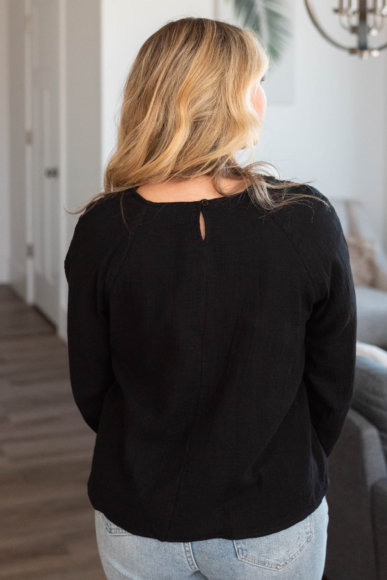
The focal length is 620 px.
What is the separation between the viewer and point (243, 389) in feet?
2.50

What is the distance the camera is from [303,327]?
0.79m

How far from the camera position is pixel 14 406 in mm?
3043

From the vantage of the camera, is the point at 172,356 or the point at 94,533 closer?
the point at 172,356

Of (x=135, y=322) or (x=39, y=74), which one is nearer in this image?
(x=135, y=322)

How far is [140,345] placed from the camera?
0.80 metres

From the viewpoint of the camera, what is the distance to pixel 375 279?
3.99 meters

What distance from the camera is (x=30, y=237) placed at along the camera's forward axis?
493 centimetres

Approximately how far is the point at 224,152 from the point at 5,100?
5.18m

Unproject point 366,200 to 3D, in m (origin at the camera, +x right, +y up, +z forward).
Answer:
(1.27, 0.65, 4.56)

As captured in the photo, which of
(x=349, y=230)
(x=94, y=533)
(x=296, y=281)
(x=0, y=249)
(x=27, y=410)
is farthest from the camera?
(x=0, y=249)

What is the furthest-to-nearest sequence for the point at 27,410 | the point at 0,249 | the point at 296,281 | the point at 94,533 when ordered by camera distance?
the point at 0,249
the point at 27,410
the point at 94,533
the point at 296,281

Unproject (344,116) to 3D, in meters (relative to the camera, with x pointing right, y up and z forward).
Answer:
(1.04, 1.21, 4.32)

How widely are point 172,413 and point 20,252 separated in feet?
15.6

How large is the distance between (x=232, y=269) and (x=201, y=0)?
3248 millimetres

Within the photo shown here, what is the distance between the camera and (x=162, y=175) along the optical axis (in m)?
0.79

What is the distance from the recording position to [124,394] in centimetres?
84

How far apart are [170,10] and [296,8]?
37.8 inches

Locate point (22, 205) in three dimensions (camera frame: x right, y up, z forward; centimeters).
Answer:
(-141, 69, 512)

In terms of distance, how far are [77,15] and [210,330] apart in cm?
336

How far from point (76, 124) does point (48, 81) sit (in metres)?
0.69

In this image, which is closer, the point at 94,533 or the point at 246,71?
the point at 246,71

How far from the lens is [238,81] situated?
2.54ft
